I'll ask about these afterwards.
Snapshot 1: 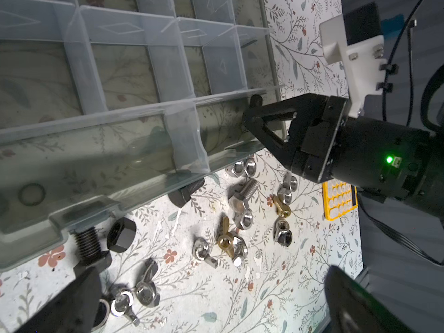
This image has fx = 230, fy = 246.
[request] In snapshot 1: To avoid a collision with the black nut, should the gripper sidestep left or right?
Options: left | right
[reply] right
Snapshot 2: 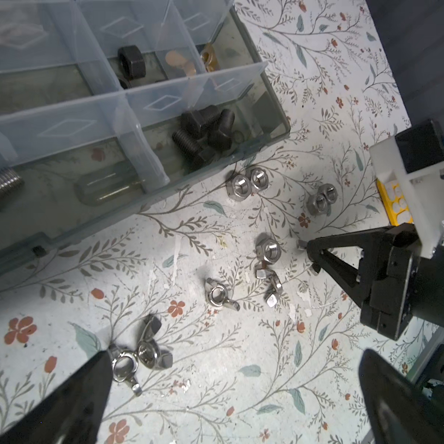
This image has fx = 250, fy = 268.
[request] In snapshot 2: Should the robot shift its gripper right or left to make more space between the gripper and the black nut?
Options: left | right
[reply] right
